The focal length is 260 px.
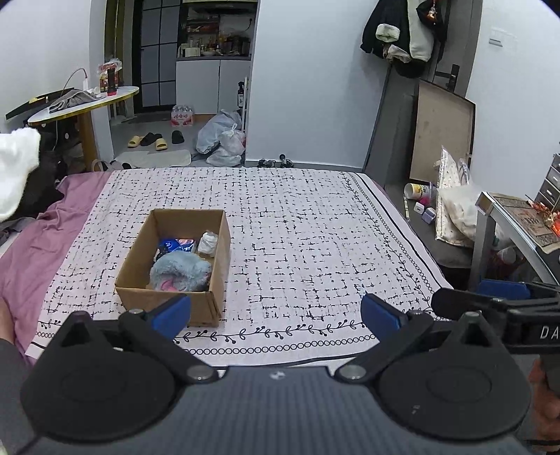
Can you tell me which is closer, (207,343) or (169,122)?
(207,343)

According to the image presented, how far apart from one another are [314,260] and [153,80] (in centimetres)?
336.8

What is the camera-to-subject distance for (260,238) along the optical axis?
1.949 ft

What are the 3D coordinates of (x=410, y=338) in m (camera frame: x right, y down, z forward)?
(0.044, 0.034, 0.072)

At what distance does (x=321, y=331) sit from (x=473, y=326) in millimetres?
376

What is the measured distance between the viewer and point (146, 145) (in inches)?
80.50

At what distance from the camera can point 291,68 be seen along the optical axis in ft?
4.644

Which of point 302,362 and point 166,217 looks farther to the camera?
point 166,217

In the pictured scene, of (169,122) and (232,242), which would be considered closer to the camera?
(232,242)

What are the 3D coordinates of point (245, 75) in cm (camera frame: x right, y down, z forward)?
(-33.6, -169.7, 240.1)

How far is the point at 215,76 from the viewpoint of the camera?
2.366 metres

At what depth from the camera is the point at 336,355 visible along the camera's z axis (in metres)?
0.388

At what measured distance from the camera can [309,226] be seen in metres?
0.652

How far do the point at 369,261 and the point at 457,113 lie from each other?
2.765ft

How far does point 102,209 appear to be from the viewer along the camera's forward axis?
62.6cm

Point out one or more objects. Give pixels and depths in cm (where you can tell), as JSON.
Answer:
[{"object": "round table", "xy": [123, 92], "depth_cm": 85.3}, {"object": "purple sheet", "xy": [32, 245]}, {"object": "blue packet", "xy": [173, 244], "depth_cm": 49.9}, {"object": "brown cardboard box", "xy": [135, 261], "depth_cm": 39.9}, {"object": "black-and-white patterned bed cover", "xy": [315, 238], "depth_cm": 61.7}]

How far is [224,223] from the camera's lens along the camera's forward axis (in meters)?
0.471

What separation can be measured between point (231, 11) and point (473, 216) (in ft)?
10.406
